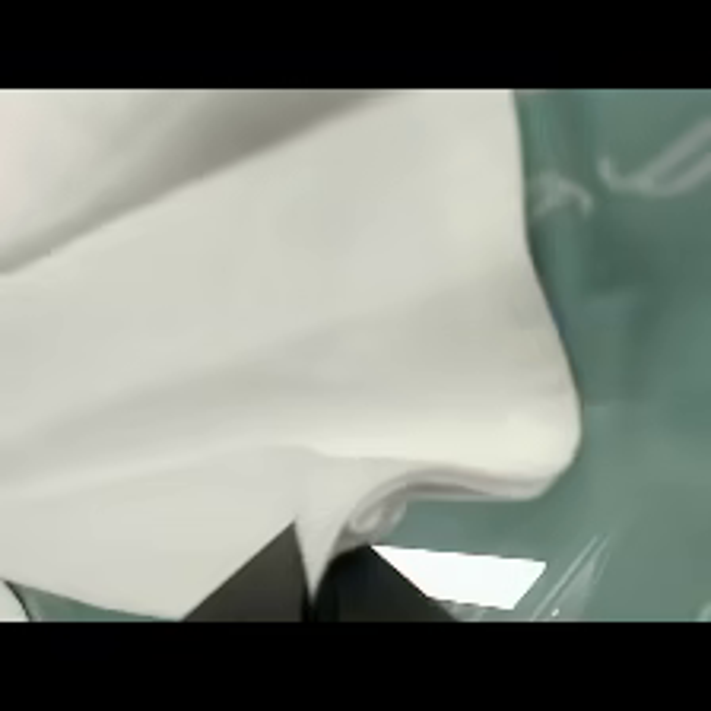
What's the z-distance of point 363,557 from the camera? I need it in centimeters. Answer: approximately 16.3cm
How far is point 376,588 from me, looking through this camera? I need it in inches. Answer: approximately 5.7in
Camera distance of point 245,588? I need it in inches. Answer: approximately 5.6in
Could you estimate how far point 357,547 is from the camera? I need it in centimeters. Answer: approximately 16.8cm
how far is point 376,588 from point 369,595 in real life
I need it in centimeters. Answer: approximately 0.3cm
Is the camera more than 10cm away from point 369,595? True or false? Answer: true
